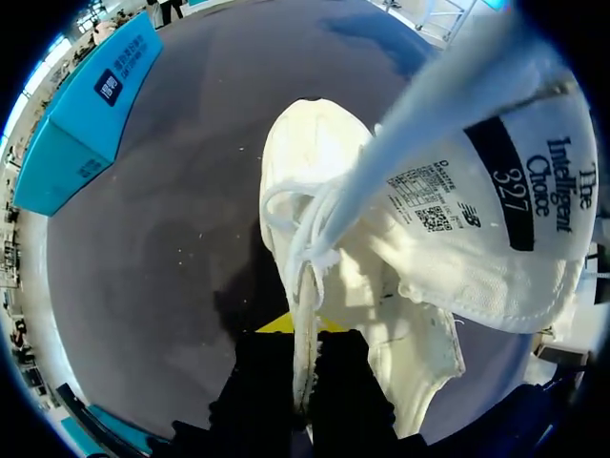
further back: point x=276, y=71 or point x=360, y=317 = point x=276, y=71
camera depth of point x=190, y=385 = 13.9 cm
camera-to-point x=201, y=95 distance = 18.7 cm
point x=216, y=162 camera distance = 17.3 cm
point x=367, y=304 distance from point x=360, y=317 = 1.2 cm
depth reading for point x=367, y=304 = 15.1 cm
